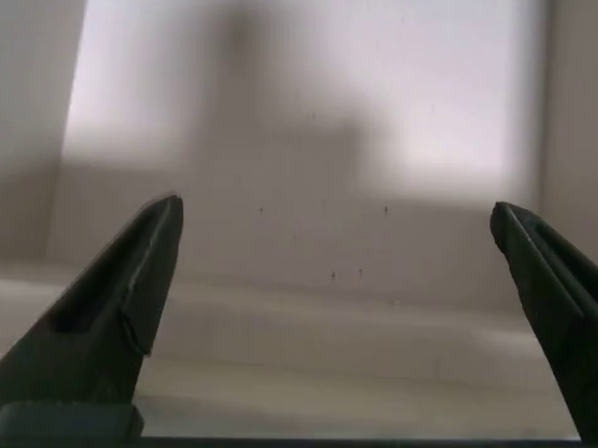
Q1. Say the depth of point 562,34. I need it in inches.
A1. 10.3

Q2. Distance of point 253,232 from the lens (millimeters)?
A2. 275

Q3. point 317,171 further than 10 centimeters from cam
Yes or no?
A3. Yes.

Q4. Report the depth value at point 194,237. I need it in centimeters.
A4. 27.3

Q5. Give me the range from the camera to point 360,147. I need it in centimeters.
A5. 28.1

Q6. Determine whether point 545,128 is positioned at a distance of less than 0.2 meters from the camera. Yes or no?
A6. No.

